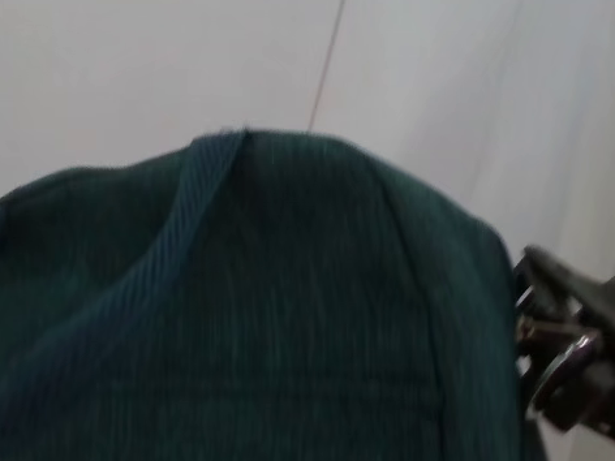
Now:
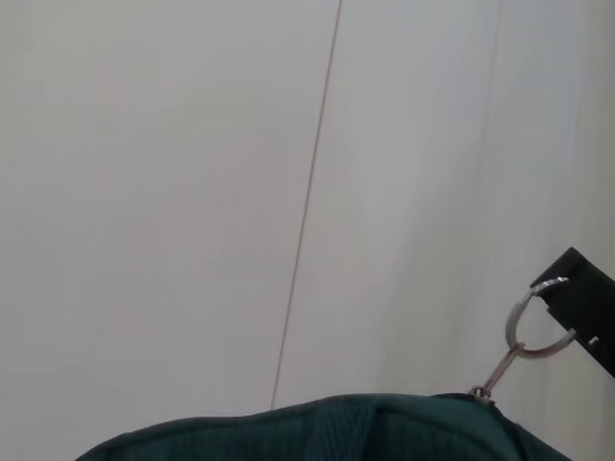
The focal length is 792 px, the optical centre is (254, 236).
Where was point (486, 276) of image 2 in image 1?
[499, 163]
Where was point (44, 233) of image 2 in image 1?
[68, 60]
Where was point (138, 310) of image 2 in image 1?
[153, 147]
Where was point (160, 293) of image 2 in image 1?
[175, 134]
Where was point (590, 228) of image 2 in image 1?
[614, 129]
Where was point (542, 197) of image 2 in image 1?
[568, 90]
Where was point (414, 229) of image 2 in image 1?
[432, 106]
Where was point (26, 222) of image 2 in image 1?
[51, 46]
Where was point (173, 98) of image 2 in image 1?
out of view
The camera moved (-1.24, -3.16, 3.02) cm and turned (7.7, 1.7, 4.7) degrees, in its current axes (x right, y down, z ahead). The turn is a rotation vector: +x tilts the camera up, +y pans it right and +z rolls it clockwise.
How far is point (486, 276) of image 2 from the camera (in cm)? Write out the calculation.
Match in image 1: (499, 163)
Lens distortion: small
With the camera's turn undone = (499, 163) rotated by (-7.7, -1.7, -4.7) degrees = (470, 251)
Shift in y = 251 - 276 = -25 px
Pixels from centre = 251 - 236 = 15 px
Depth = (focal length * move down - pixels from centre * move ahead) / shift = (792 * (-3.16) - 15 * 3.02) / (-25) = (-2502.72 - 45.3) / (-25) = -2548.02 / (-25) = 101.9 cm
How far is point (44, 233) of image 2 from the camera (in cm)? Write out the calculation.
Match in image 1: (68, 60)
Lens distortion: small
With the camera's turn undone = (68, 60) rotated by (-7.7, -1.7, -4.7) degrees = (37, 185)
Shift in y = 185 - 233 = -48 px
Pixels from centre = 185 - 236 = -51 px
Depth = (focal length * move down - pixels from centre * move ahead) / shift = (792 * (-3.16) - (-51) * 3.02) / (-48) = (-2502.72 - (-154.02)) / (-48) = -2348.7 / (-48) = 48.9 cm
